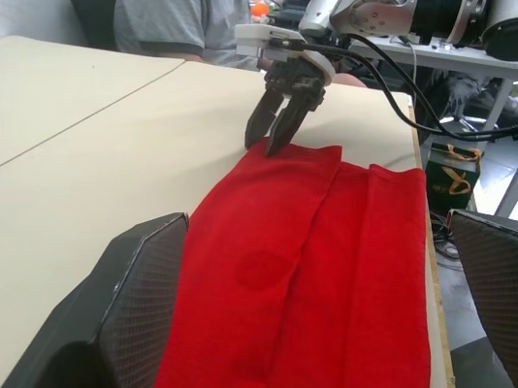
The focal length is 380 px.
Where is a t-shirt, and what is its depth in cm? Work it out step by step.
Location: (178, 6)
Opposite edges: (114, 14), (248, 14)
Size in the image = 248 - 114 = 134 px
Physical size ≈ 32.0 cm
Depth = focal length · physical size / size in the image = 380 · 32.0 / 134 = 90.7 cm
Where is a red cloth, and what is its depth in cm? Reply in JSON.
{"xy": [301, 321], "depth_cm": 22.3}
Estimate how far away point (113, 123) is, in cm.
45.2
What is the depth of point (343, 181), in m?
0.363
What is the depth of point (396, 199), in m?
0.340
